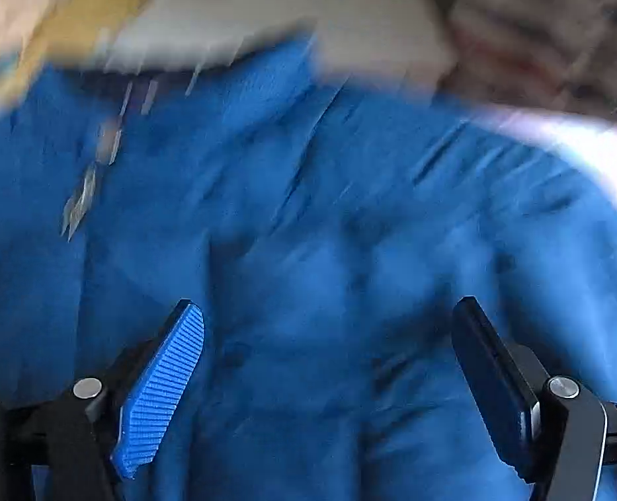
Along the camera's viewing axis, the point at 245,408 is 11.0 centimeters out.
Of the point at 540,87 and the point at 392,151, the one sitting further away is the point at 540,87.
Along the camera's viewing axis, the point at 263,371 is 11.5 centimeters out.
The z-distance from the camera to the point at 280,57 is 18.3 centimeters.
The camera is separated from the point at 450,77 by 51.6 centimeters.
